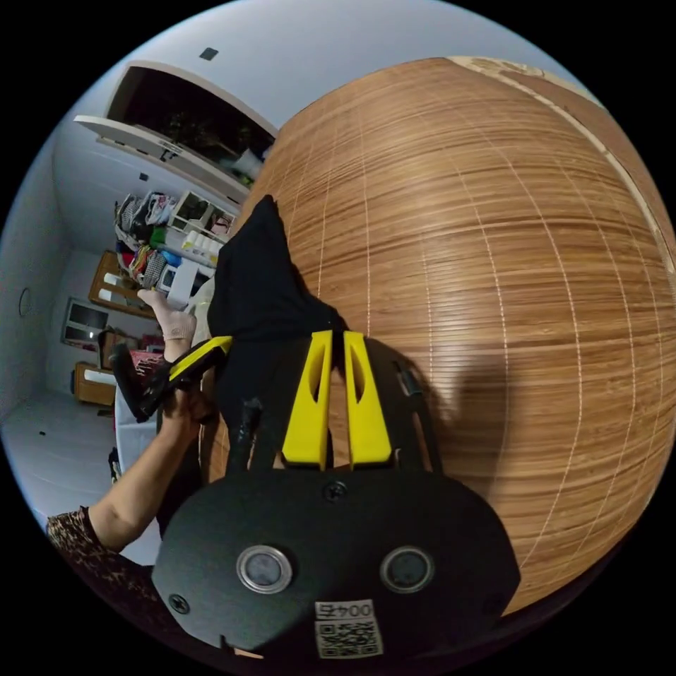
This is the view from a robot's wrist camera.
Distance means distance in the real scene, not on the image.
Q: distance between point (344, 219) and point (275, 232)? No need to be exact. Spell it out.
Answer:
fourteen centimetres
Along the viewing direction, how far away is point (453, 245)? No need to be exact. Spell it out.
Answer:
sixteen centimetres
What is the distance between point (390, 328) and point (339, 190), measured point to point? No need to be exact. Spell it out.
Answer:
twenty-four centimetres
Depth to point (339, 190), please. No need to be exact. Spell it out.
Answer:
twenty-six centimetres
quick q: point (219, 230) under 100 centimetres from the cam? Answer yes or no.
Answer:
no
